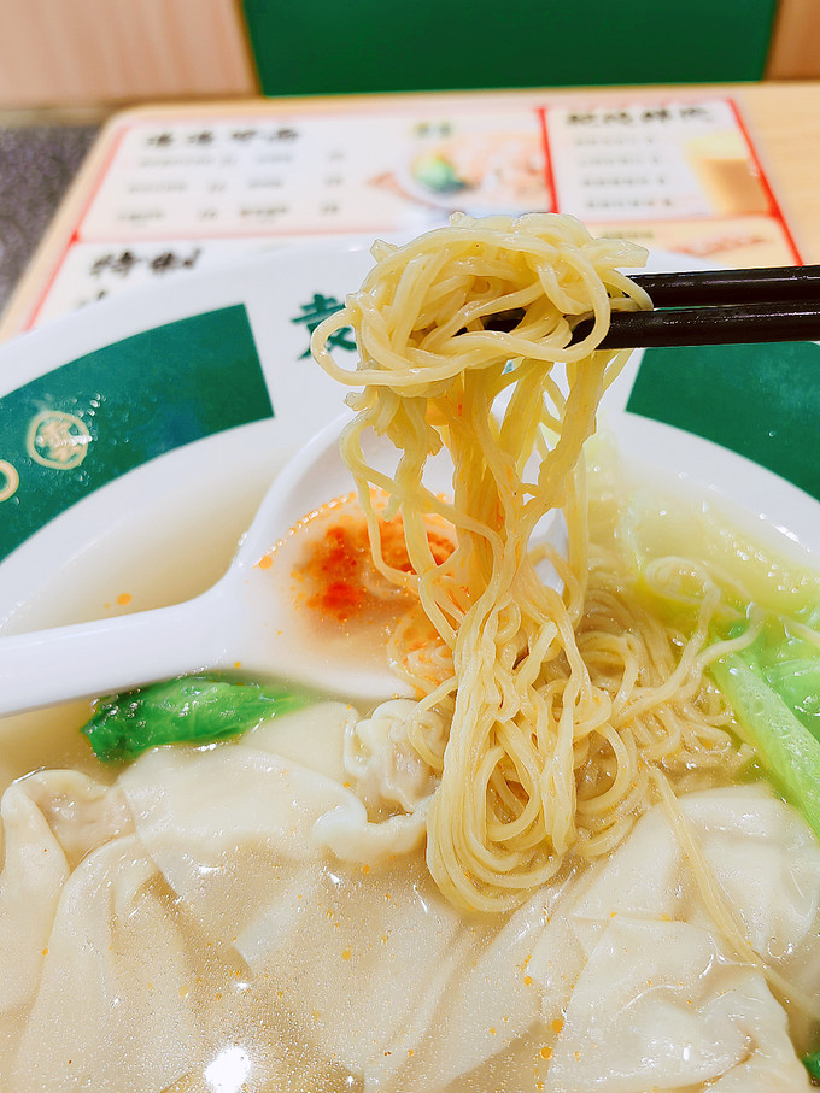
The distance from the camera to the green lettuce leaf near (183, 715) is 23 centimeters.
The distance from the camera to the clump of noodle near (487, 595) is 22 centimeters.
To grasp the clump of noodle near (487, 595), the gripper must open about 6 centimeters.
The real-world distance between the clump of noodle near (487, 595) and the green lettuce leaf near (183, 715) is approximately 7 centimeters.
